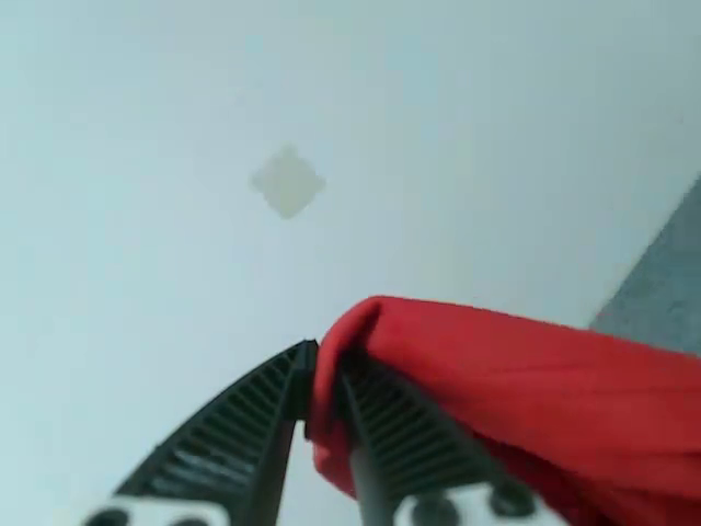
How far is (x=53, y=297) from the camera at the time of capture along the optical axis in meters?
0.427

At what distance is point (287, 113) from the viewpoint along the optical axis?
0.457 meters

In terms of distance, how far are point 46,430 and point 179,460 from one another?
42.9 centimetres

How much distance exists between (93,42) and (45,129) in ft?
0.286

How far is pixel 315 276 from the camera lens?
47.6 centimetres

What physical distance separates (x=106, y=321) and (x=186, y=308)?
68mm

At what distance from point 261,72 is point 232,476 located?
0.422 meters

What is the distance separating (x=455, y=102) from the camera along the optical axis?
50.8 centimetres

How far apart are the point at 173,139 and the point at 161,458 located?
1.293 ft

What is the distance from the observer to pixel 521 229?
557 mm

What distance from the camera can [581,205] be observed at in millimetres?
569

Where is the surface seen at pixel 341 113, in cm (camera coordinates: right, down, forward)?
(0.1, -13.7, 47.1)

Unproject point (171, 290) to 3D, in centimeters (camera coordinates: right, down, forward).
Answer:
(-15.0, 2.9, 44.5)

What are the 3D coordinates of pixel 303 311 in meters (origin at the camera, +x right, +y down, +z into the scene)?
(-0.034, 0.051, 0.473)

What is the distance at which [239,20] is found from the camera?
0.441 meters

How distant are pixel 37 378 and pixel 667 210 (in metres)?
0.603

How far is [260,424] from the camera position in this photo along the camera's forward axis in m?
0.097

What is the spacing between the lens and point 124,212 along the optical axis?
17.10 inches
